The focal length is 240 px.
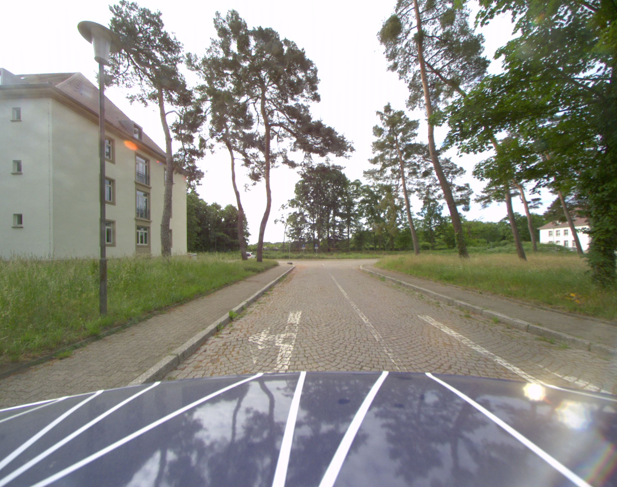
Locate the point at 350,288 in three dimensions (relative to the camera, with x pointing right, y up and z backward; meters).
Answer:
(1.93, -2.05, -11.06)

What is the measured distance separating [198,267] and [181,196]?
25.2 metres

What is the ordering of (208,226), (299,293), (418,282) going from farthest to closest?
(208,226) → (418,282) → (299,293)

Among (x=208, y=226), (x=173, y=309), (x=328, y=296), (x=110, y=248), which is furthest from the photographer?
(x=208, y=226)

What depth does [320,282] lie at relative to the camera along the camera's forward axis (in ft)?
43.0

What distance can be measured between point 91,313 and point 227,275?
7.15m

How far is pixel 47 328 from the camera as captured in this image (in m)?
3.85

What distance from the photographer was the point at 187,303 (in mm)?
6854

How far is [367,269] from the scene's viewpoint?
2119 cm

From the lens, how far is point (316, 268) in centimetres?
2297

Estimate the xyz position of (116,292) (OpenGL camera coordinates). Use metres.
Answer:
(-3.94, -1.01, -4.91)

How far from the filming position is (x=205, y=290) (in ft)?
27.5

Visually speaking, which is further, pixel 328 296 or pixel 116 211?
pixel 116 211

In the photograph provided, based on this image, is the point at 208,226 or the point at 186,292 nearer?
the point at 186,292

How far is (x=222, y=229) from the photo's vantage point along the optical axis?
73.0m

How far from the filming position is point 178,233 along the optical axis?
29951 mm

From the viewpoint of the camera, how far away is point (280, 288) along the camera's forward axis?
1130 centimetres

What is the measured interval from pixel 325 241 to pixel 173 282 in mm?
67104

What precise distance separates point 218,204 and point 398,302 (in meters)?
77.5

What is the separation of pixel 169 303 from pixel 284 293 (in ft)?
14.5

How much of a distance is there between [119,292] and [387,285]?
1094 cm

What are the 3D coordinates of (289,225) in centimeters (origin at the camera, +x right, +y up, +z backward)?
(-581, 582, -7724)

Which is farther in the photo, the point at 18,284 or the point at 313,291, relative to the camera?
the point at 313,291
